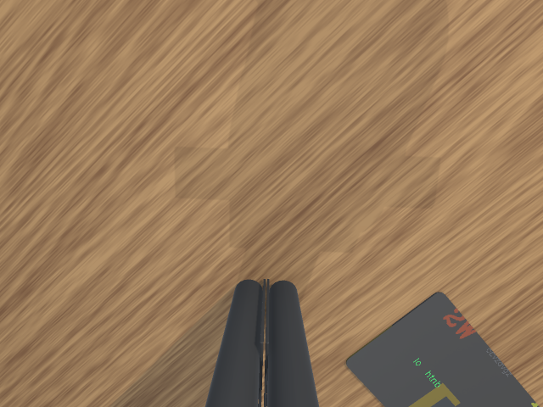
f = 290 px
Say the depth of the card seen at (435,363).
Looks like 0.130 meters.

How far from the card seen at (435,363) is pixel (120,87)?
Roughly 0.179 meters.

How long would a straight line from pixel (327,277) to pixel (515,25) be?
The distance is about 0.120 meters.

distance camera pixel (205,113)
Roughly 0.114 meters.

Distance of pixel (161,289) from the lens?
0.127 meters, roughly.

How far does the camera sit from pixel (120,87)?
Roughly 0.113 meters from the viewpoint.

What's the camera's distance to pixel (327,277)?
About 0.125 meters from the camera.

